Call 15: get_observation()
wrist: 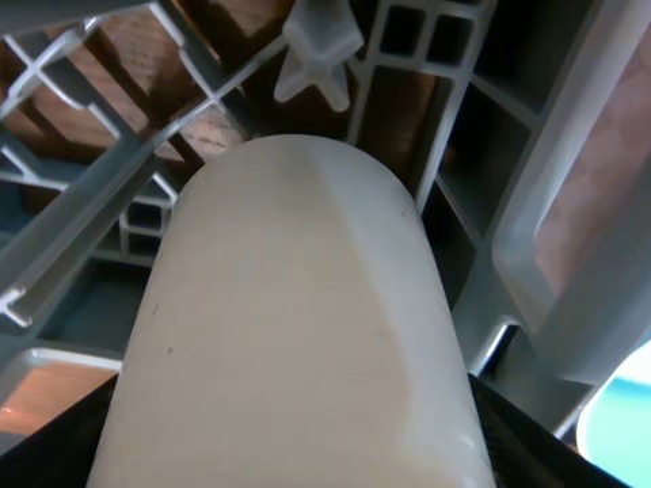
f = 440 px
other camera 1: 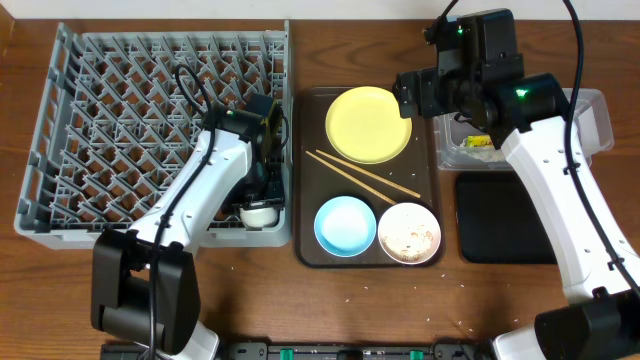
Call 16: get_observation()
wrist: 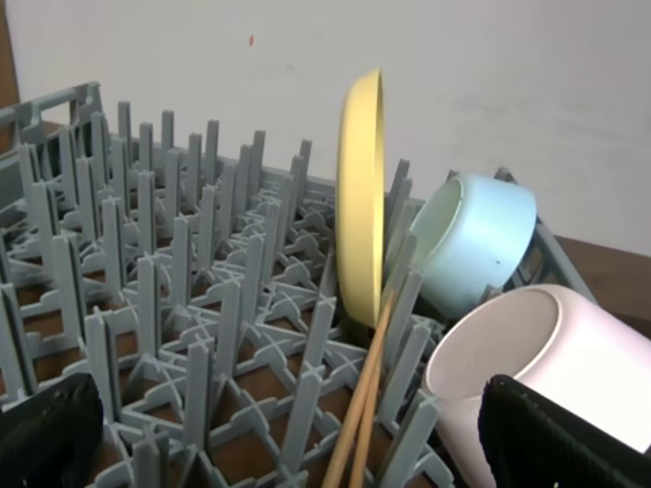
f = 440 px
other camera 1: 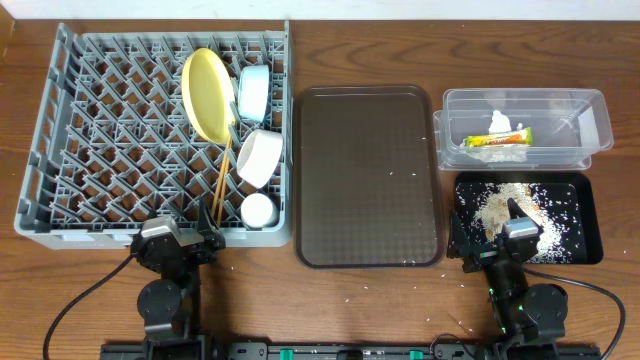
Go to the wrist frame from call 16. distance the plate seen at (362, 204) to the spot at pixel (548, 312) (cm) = 10.7
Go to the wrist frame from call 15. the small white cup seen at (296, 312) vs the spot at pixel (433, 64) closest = small white cup seen at (296, 312)
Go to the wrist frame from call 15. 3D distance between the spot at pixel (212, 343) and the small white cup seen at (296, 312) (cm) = 1.4
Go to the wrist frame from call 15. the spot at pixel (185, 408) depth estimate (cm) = 6.1
